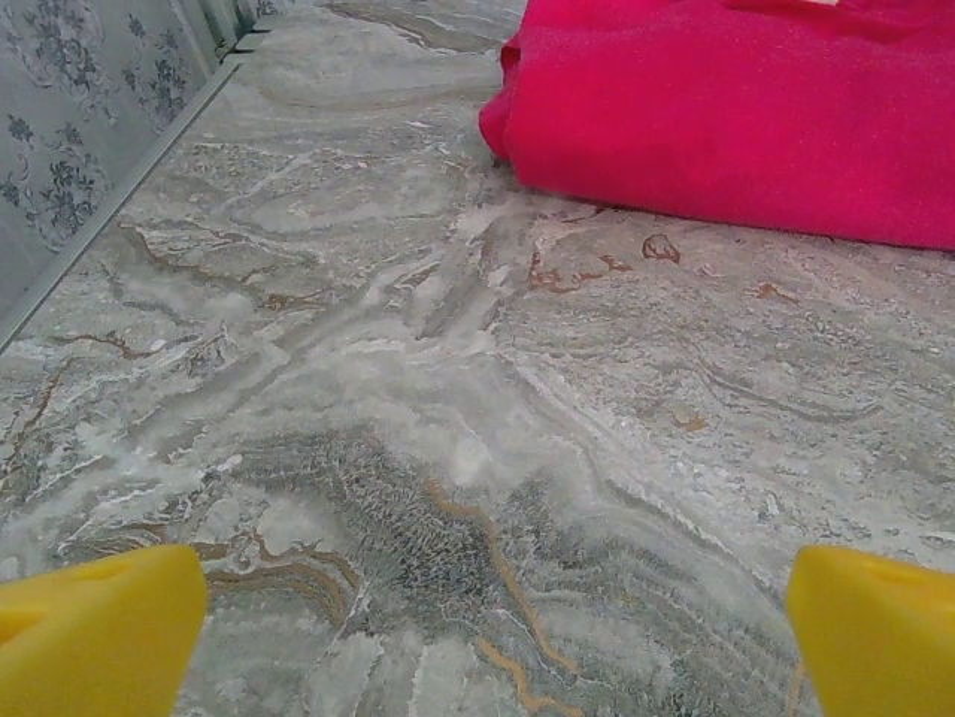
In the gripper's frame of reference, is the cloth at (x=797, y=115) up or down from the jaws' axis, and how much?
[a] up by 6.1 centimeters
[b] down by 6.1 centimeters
a
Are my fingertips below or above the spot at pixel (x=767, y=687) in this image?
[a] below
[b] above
b
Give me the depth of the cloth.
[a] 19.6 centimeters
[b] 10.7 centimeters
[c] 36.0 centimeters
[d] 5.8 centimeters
a
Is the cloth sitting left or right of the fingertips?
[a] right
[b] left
a
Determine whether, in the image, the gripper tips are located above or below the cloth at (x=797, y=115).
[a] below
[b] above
a
